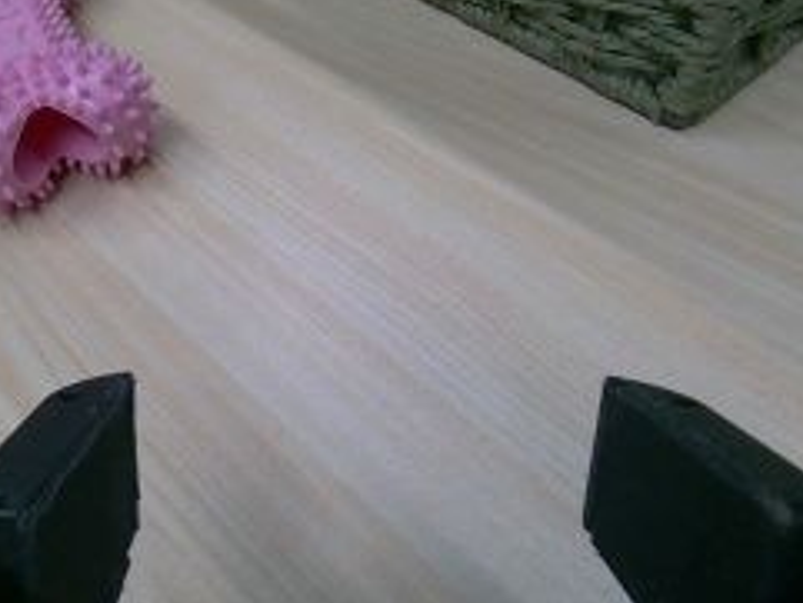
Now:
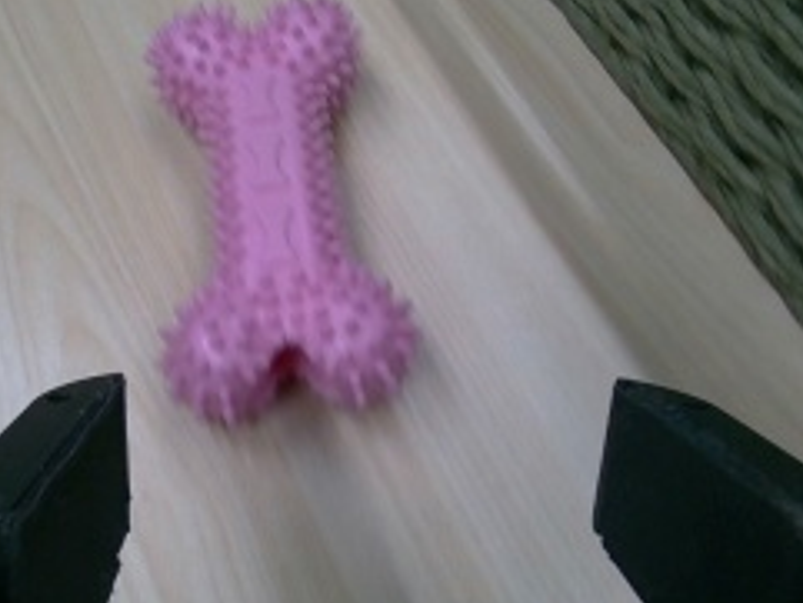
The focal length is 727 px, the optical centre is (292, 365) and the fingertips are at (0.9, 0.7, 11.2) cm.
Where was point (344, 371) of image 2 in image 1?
[97, 121]
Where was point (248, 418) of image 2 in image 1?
[30, 201]
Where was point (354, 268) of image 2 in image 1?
[84, 44]
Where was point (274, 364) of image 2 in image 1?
[34, 133]
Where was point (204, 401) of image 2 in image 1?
out of view
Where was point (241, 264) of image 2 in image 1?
out of view
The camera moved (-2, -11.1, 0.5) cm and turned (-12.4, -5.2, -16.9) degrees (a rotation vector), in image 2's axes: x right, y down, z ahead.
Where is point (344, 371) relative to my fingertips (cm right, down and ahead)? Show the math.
In image 1: (97, 121)
Lens distortion: small
Without the rotation = (97, 121) rotated by (12.4, 5.2, 16.9) degrees = (259, -106)
Disparity in y = -106 − 371 = -477 px
Pixels from centre = -106 − 365 = -471 px
Depth = (focal length × move down − pixels from centre × move ahead) ÷ disparity = (727 × (-11.1) − (-471) × 0.5) ÷ (-477) = (-8069.7 − (-235.5)) ÷ (-477) = -7834.2 ÷ (-477) = 16.4 cm
Right of the camera = (x − centre x) × depth ÷ focal length = (344 − 292) × 16.4 ÷ 727 = 1.2 cm
Down from the camera = (y − centre y) × depth ÷ focal length = (371 − 365) × 16.4 ÷ 727 = 0.1 cm
From the fingertips = (right, down, depth) − fingertips = (1.2, 0.1, 16.4) − (0.9, 0.7, 11.2) = (0.3, -0.6, 5.2) cm
Between the fingers? no
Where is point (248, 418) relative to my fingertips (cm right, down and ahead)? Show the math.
In image 1: (30, 201)
Lens distortion: small
Without the rotation = (30, 201) rotated by (12.4, 5.2, 16.9) degrees = (168, -33)
Disparity in y = -33 − 418 = -451 px
Pixels from centre = -33 − 365 = -398 px
Depth = (focal length × move down − pixels from centre × move ahead) ÷ disparity = (727 × (-11.1) − (-398) × 0.5) ÷ (-451) = (-8069.7 − (-199)) ÷ (-451) = -7870.7 ÷ (-451) = 17.5 cm
Right of the camera = (x − centre x) × depth ÷ focal length = (248 − 292) × 17.5 ÷ 727 = -1.1 cm
Down from the camera = (y − centre y) × depth ÷ focal length = (418 − 365) × 17.5 ÷ 727 = 1.3 cm
From the fingertips = (right, down, depth) − fingertips = (-1.1, 1.3, 17.5) − (0.9, 0.7, 11.2) = (-2.0, 0.6, 6.3) cm
Between the fingers? no
